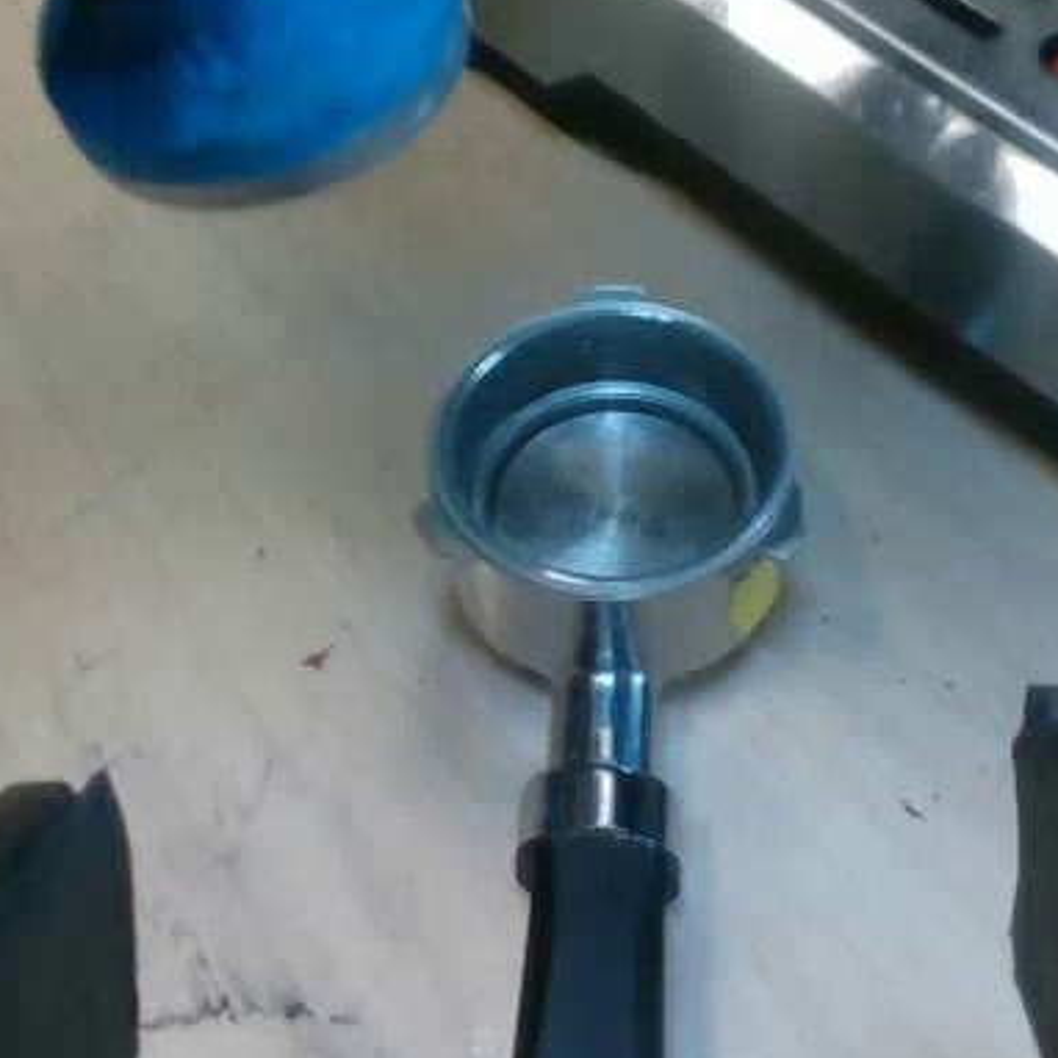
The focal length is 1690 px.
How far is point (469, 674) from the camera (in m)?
0.30
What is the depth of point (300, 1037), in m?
0.27
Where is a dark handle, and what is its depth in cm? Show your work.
Position in the image: (602, 890)
Endpoints: (523, 970), (664, 975)
Size in the image = sqrt((664 - 523)^2 + (975 - 970)^2) = 141 px
Real size: about 2.1 cm
Depth = focal length * real size / size in the image = 1690 * 2.1 / 141 = 25.2 cm
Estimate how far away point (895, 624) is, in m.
0.30
